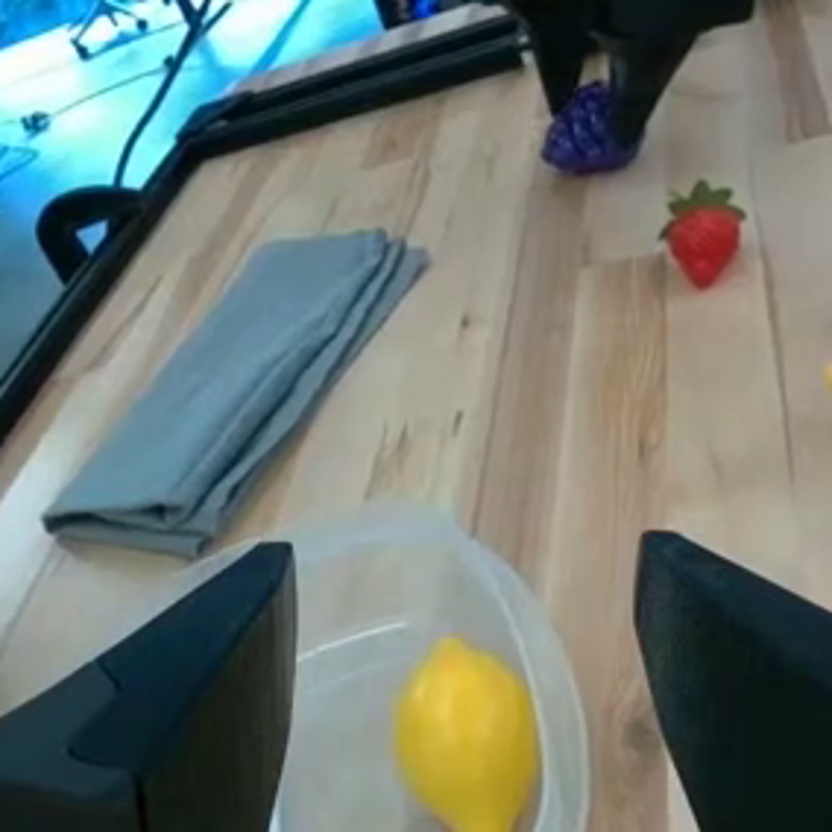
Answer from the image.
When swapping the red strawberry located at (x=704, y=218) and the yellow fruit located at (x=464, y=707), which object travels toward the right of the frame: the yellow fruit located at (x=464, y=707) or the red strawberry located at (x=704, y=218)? The yellow fruit
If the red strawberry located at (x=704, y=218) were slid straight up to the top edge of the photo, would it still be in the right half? Yes
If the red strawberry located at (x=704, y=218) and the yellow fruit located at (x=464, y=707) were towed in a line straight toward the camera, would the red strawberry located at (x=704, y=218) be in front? No
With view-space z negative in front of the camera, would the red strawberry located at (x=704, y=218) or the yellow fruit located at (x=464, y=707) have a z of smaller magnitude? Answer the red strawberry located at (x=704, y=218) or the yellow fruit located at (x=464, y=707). The yellow fruit
